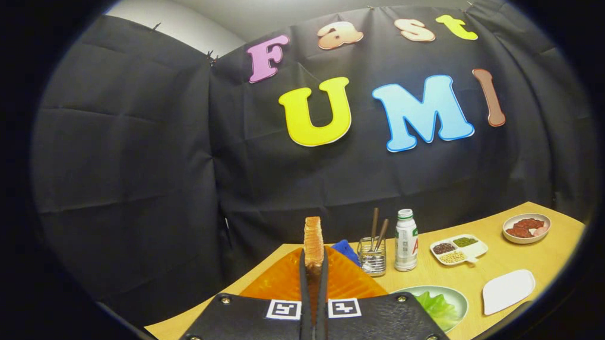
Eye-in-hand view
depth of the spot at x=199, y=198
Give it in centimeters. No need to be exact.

83 cm

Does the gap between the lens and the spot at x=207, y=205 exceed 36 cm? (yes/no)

Yes

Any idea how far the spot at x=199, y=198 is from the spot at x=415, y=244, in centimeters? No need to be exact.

89 cm

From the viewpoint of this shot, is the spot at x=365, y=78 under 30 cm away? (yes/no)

No

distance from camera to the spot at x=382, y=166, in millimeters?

670 mm

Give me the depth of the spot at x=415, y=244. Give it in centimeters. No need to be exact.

39 cm

